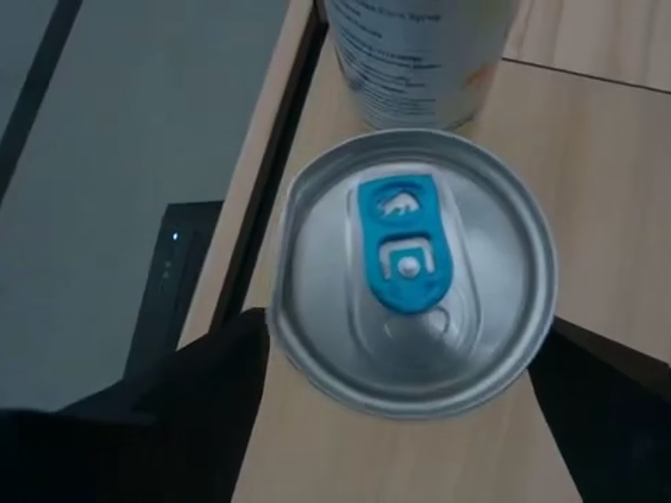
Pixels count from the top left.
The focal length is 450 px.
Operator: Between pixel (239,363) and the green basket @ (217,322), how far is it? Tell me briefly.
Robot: This photo doesn't show any green basket.
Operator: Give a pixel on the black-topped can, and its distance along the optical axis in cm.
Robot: I don't see any black-topped can in this image.
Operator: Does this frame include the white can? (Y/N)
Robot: Y
